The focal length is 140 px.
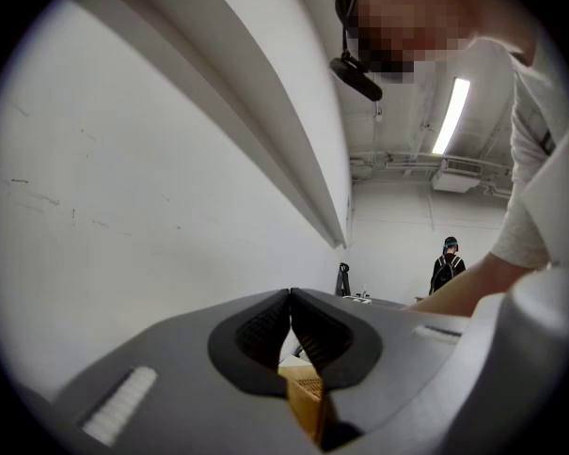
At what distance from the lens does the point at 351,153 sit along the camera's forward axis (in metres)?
2.332

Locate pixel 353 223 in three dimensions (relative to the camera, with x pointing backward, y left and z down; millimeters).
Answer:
(-2950, -1514, -87)

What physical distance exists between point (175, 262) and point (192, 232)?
0.084 meters

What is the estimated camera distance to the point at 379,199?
281.6cm

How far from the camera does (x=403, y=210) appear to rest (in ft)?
8.247

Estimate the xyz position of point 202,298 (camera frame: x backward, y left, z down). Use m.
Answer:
(-0.344, 0.228, 0.201)

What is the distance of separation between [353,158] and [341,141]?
1292mm

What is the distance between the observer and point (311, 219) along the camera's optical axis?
3.719ft

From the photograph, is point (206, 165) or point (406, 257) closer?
point (206, 165)

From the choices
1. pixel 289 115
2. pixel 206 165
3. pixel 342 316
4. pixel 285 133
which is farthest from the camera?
pixel 285 133

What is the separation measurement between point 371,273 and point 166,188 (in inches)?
124.22

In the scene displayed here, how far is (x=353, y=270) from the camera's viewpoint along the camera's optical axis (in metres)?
2.667

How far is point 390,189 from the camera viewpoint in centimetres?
274.6

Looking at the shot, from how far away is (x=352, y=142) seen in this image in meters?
2.110

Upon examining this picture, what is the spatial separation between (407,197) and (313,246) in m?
2.914

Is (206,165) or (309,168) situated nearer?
(206,165)

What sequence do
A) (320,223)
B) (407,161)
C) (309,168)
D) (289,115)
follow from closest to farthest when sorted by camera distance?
(289,115) < (309,168) < (320,223) < (407,161)

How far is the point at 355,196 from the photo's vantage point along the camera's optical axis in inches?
121.25

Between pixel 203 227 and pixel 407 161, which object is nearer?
pixel 203 227

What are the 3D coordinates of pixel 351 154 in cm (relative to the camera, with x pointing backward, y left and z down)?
(-235.5, -126.8, -137.7)

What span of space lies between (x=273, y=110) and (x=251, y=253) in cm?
53.0

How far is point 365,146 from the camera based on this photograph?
209.5 cm

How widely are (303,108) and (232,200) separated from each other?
1.459 ft
